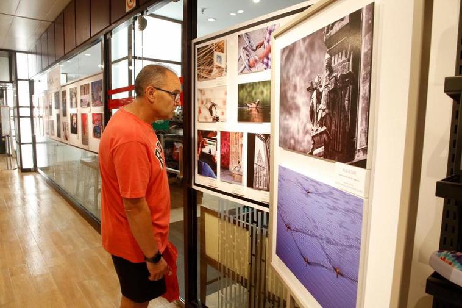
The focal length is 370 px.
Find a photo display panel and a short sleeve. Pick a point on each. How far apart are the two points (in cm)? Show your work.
Photo display panel: at (235, 109), depth ≈ 199.7 cm
Short sleeve: at (131, 169), depth ≈ 170.8 cm
Offset across the image ≈ 56.9 cm
Depth offset = 199.7 - 170.8 = 28.9 cm
Straight-line distance = √(offset across the image² + depth offset²) = √(56.9² + 28.9²) = 63.8 cm
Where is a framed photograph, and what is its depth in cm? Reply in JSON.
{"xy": [258, 161], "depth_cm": 189.5}
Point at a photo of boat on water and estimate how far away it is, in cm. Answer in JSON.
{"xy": [254, 102], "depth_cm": 187.9}
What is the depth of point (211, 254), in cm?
239.2
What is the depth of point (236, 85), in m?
1.98
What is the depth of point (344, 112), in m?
1.06
